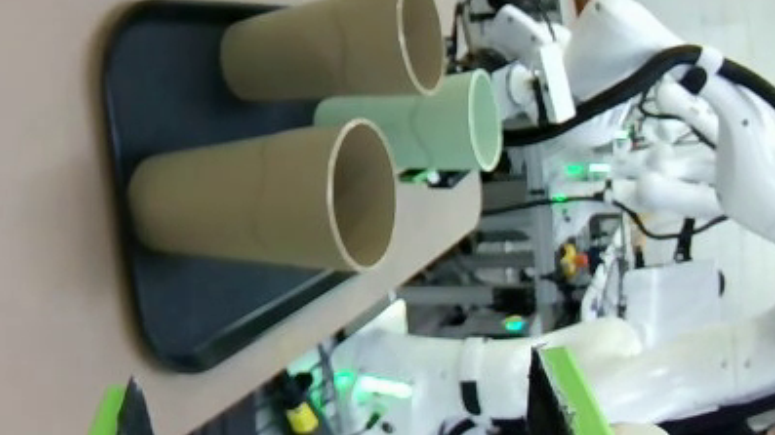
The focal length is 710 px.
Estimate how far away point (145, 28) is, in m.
0.48
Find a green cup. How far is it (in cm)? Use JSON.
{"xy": [448, 131], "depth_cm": 59.9}
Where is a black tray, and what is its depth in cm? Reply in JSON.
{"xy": [205, 307], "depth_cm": 50.6}
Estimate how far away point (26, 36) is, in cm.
39.4
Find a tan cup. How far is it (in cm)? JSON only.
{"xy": [299, 196], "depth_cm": 36.6}
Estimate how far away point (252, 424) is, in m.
0.74
